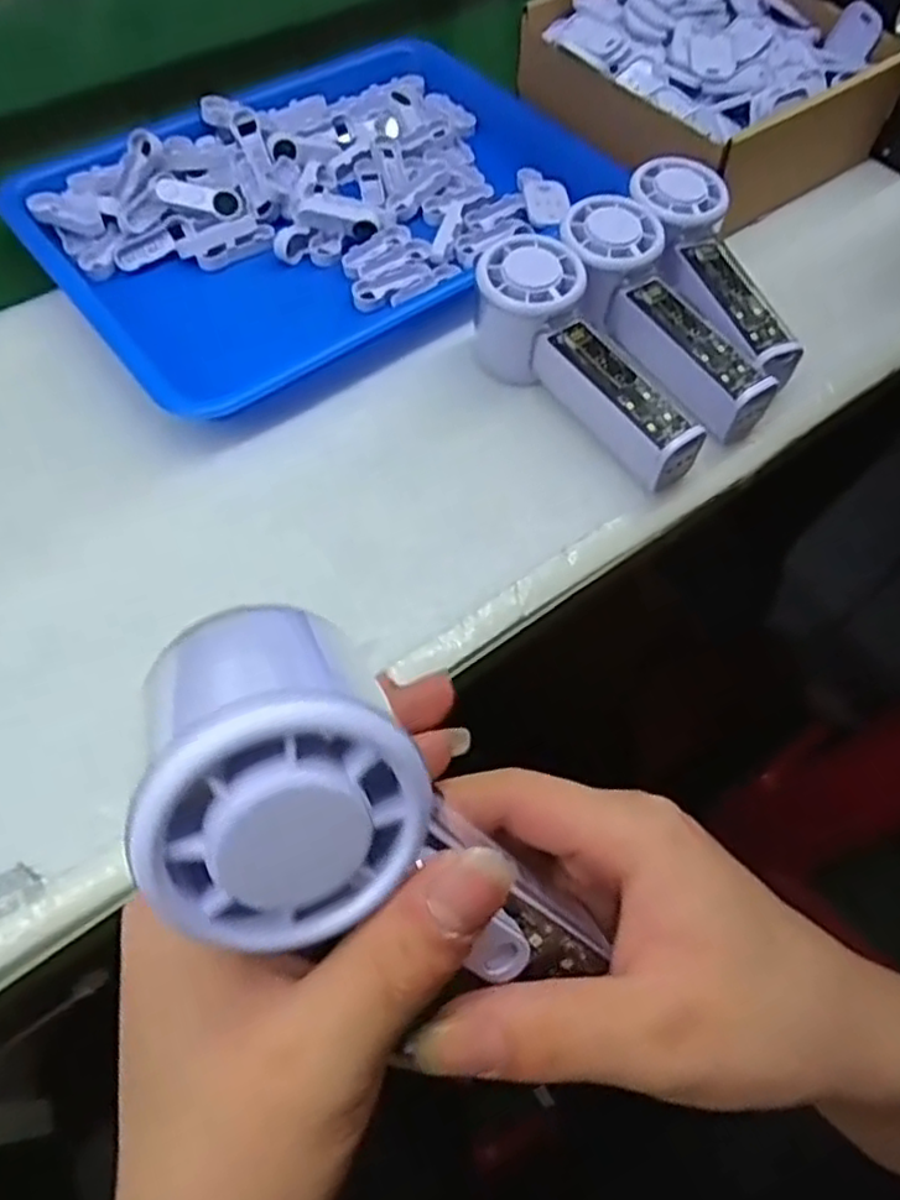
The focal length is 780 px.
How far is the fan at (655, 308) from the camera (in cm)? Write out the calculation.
Edges: (575, 205), (744, 436)
True size ≈ 15.9 cm
Apparent size = √((744 - 575)² + (436 - 205)²) = 286 px
Depth = focal length × true size / apparent size = 780 × 15.9 / 286 = 43.4 cm
